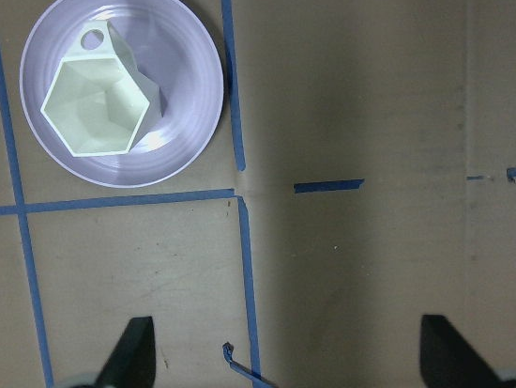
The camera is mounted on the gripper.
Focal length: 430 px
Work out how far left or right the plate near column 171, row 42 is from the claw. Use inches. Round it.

Left by 4in

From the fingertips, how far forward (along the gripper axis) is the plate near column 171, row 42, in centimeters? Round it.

~30cm

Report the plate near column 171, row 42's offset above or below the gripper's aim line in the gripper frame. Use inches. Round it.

Up by 6in

